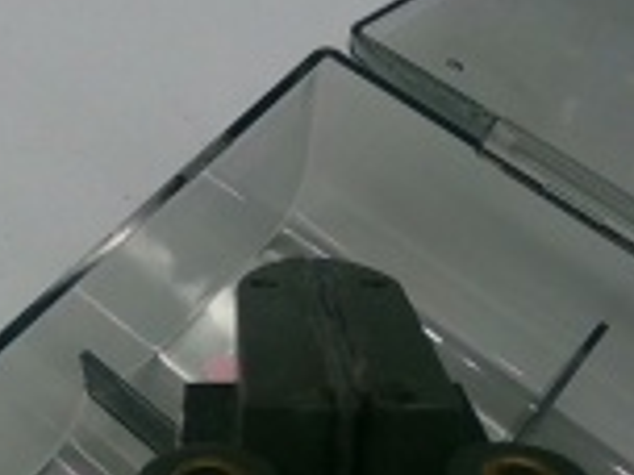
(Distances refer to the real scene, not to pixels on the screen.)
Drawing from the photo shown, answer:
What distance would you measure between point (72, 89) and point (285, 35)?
52 mm

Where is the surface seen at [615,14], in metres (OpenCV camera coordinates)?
(0.072, -0.054, 0.231)

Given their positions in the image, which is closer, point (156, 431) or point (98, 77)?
point (156, 431)

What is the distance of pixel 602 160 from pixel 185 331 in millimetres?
101

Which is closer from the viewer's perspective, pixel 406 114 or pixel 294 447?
pixel 294 447

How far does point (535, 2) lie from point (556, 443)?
112mm

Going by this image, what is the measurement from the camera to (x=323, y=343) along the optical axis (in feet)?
0.30

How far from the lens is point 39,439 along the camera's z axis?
0.15 meters

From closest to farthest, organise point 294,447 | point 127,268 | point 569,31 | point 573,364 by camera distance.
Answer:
point 294,447 < point 127,268 < point 573,364 < point 569,31

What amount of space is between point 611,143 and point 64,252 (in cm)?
12.2

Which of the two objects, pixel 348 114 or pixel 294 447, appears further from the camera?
pixel 348 114

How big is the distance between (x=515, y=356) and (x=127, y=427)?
7.4cm

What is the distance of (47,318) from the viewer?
123mm

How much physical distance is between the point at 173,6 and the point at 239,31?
0.059 feet

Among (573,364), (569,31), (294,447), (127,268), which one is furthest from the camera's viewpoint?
(569,31)

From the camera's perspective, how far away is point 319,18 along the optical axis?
0.734ft

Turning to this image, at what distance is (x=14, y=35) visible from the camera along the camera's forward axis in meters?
0.21

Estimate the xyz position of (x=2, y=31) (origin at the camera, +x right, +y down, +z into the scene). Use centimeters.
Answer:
(-7.5, -4.9, 21.1)

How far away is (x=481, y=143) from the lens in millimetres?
146

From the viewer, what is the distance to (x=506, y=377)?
0.567 feet

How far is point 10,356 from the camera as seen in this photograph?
0.12 meters

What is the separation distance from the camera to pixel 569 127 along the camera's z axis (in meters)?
0.21

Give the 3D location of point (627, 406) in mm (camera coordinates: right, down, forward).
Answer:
(57, 32, 173)
